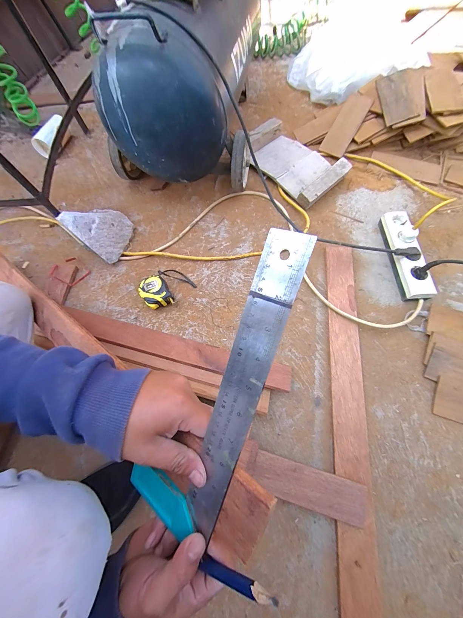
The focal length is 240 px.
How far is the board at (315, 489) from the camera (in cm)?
43.5
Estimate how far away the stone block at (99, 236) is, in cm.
64.8
